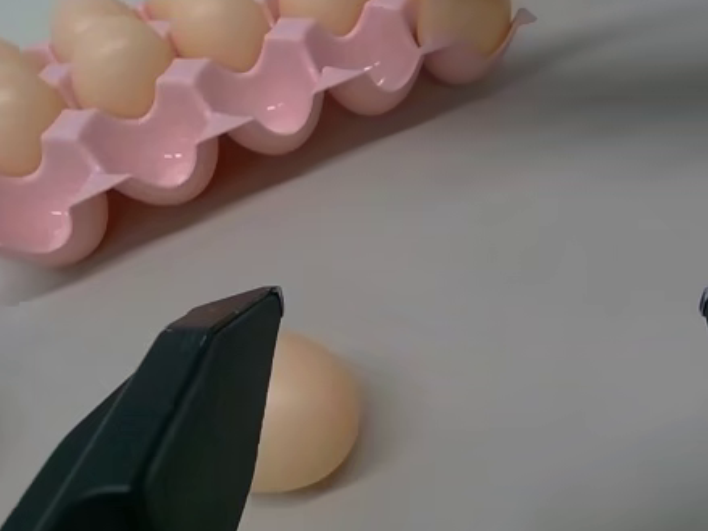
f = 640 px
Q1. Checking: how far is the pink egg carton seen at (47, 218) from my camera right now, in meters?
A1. Approximately 0.234 meters.

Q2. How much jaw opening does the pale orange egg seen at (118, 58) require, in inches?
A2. I'd say 1.4 inches.

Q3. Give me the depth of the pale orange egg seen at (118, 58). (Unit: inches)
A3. About 9.6 inches from the camera.

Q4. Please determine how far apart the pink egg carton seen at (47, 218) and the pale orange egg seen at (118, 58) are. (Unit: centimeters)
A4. Around 6.7 centimeters, point to point.

